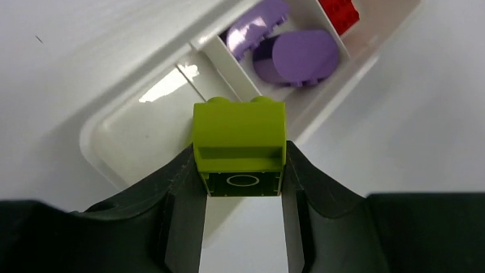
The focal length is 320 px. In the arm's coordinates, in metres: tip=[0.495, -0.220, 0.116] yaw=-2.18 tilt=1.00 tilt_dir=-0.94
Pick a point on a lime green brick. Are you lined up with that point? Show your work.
Lime green brick: pixel (238, 137)
Going straight down, the gripper lands at: (188, 136)
Error right in the image: about -0.018 m (measured in the arm's xy plane; from this camera angle, the point appears right of the landing spot)
Error up in the image: about 0.006 m
Image right, in the arm's axes = (cos(yaw), sin(yaw)) = (cos(-2.18), sin(-2.18)) = (-0.572, -0.820)
Image up, in the arm's axes = (-sin(yaw), cos(yaw)) = (0.820, -0.572)
Move = error right * image right + error up * image up = -0.018 * (-0.572, -0.820) + 0.006 * (0.820, -0.572) = (0.015, 0.011) m
Target = tip + move = (0.495, -0.220) + (0.015, 0.011) = (0.510, -0.209) m
Length of the move = sqrt(0.015^2 + 0.011^2) = 0.019 m
Lined up (within 0.02 m)? 0.019 < 0.02, so yes
